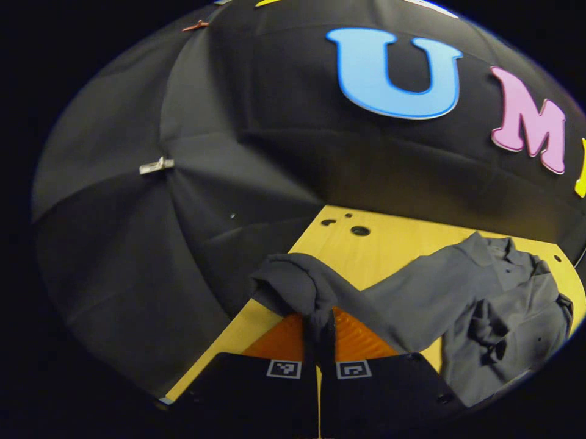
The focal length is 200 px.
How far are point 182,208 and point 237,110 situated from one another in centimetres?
37.3

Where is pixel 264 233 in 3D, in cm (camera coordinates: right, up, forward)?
(-9.8, -5.2, 65.1)

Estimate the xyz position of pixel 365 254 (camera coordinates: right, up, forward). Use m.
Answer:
(0.161, -0.089, 0.407)

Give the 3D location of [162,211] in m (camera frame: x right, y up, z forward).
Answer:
(-0.397, 0.028, 0.497)

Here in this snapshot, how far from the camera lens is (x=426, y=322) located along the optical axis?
0.641ft

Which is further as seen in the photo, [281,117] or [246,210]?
[246,210]

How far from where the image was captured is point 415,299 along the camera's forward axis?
248mm

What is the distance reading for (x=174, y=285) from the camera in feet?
1.750

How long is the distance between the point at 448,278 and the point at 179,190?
0.725 m

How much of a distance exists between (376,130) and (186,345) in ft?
3.399

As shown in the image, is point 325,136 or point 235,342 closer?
point 235,342

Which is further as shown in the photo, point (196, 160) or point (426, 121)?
point (196, 160)

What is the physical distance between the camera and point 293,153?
53.7cm

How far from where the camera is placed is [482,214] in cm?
37.6

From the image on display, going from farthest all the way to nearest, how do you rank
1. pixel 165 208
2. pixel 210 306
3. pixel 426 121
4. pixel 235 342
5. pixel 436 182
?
1. pixel 210 306
2. pixel 165 208
3. pixel 436 182
4. pixel 426 121
5. pixel 235 342

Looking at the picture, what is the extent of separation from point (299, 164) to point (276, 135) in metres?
0.123

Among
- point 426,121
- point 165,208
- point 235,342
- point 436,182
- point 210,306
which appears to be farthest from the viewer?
point 210,306

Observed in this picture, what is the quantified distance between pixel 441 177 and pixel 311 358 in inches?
21.70

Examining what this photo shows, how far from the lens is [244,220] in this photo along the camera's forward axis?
0.622 m

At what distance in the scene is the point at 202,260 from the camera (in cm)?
60.1

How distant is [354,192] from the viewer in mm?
564

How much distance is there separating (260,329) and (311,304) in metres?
0.176

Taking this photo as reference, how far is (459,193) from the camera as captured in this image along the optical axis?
0.396 m
